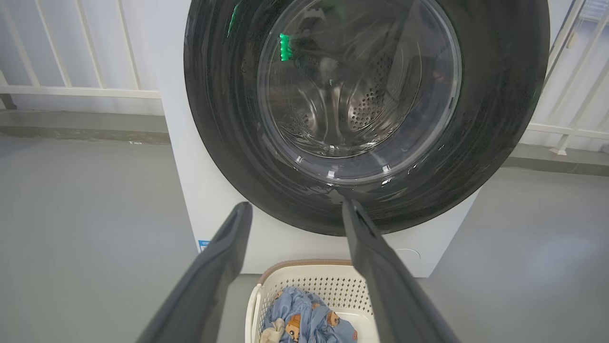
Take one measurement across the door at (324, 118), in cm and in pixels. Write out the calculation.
True span ≈ 44.6 cm
Opposite edges: (193, 118), (530, 118)
Apparent span = 530 - 193 = 337 px
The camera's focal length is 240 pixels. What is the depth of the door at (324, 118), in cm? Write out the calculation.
Distance = focal length * true span / apparent span = 240 * 44.6 / 337 = 31.8 cm
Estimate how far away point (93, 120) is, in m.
1.192
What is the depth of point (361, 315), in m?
0.513
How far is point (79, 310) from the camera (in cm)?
47.8
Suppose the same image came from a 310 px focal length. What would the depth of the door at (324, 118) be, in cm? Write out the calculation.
Distance = focal length * true span / apparent span = 310 * 44.6 / 337 = 41.0 cm
